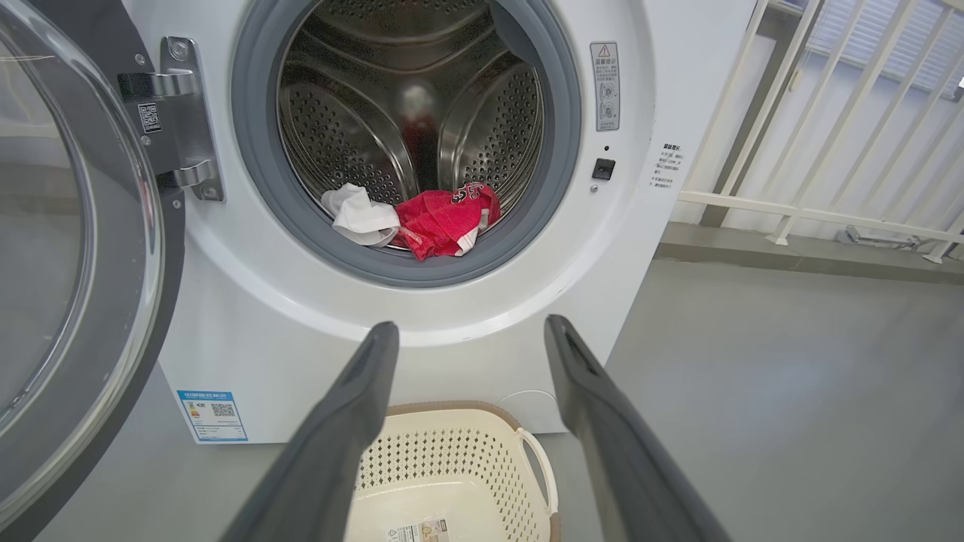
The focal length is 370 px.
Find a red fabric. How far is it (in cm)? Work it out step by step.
Position in the image: (440, 215)
Edges: (399, 231), (499, 211)
Size in the image = √((499 - 399)² + (231 - 211)²) = 102 px
True size ≈ 12.7 cm
Distance from the camera = focal length × true size / size in the image = 370 × 12.7 / 102 = 46.1 cm
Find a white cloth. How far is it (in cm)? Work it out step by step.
Position in the image: (366, 219)
Edges: (324, 193), (393, 237)
Size in the image = √((393 - 324)² + (237 - 193)²) = 82 px
True size ≈ 9.6 cm
Distance from the camera = focal length × true size / size in the image = 370 × 9.6 / 82 = 43.3 cm
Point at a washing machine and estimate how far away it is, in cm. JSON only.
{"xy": [212, 108], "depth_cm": 30.1}
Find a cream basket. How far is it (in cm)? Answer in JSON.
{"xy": [443, 469], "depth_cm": 50.4}
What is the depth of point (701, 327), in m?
0.94
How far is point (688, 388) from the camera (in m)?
0.74
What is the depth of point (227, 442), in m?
0.48
